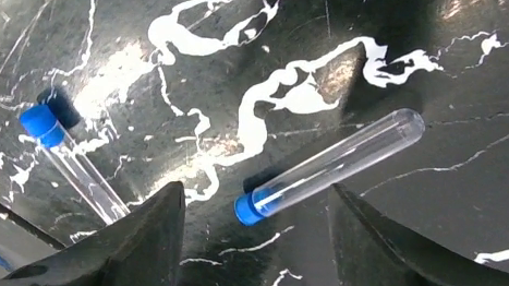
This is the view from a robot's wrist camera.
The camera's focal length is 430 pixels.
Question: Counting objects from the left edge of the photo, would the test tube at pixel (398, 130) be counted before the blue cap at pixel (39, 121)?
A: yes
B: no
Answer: B

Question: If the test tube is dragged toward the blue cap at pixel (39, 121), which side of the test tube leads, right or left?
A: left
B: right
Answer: A

